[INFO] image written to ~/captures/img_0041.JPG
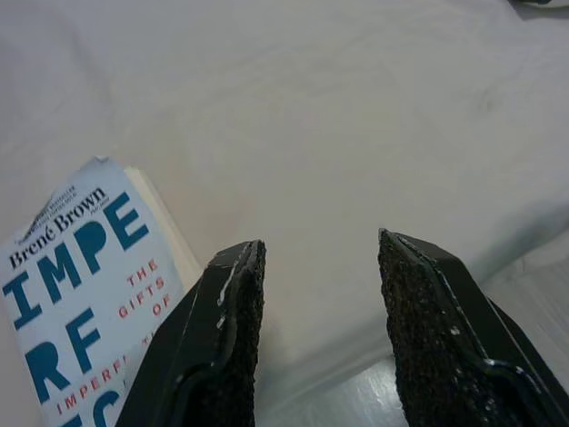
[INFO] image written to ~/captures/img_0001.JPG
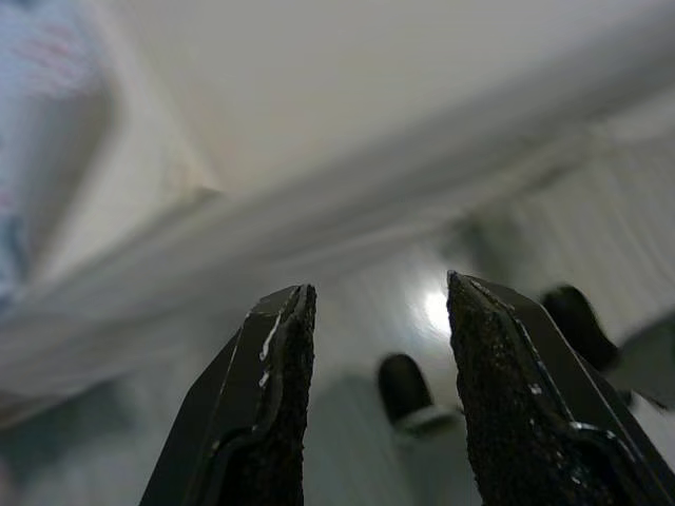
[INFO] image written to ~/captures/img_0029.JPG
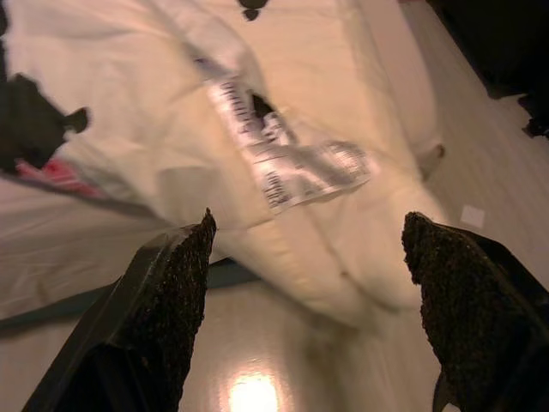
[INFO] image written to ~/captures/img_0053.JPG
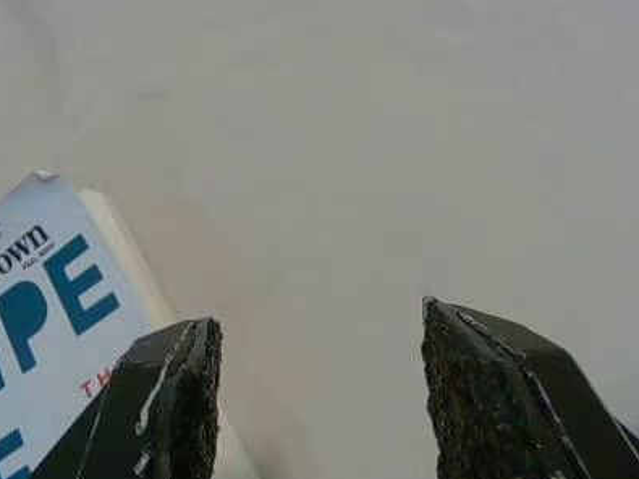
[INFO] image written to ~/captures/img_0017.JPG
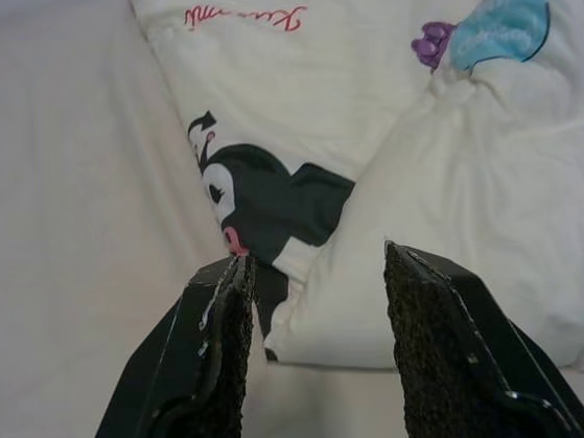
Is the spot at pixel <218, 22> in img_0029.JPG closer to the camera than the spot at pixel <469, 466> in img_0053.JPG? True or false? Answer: false
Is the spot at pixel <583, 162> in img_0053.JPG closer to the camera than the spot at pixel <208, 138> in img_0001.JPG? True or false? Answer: false
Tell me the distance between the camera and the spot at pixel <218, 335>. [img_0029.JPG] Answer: 69 cm
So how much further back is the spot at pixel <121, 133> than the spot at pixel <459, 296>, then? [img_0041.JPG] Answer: 27 cm
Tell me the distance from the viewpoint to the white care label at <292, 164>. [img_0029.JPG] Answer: 25 cm
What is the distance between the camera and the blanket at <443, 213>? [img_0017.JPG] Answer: 28 cm
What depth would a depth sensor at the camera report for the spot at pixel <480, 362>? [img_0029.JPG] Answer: 7 cm
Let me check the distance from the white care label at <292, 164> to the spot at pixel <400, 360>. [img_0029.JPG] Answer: 59 cm
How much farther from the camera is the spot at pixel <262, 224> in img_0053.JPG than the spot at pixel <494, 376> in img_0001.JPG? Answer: 24 cm
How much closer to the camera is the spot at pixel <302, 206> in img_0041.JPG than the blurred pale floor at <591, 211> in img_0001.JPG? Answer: 33 cm
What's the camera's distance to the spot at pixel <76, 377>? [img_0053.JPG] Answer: 26 cm
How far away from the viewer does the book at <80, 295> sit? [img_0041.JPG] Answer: 27 cm
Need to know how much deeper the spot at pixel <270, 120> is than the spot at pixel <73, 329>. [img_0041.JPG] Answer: 7 cm
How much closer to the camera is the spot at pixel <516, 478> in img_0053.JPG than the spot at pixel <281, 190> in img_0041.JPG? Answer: 24 cm
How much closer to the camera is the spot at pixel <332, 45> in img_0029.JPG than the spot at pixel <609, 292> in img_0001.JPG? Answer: 27 cm
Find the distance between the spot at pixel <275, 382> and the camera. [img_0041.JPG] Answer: 27 cm
